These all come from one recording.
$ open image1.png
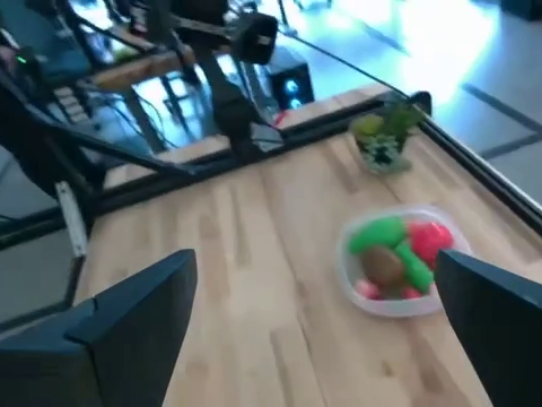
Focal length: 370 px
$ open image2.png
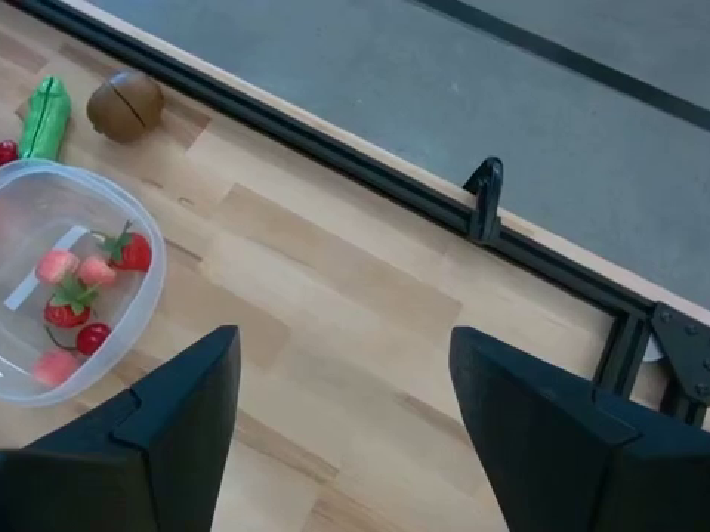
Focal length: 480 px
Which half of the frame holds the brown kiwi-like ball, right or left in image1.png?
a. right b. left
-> a
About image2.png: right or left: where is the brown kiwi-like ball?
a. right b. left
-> b
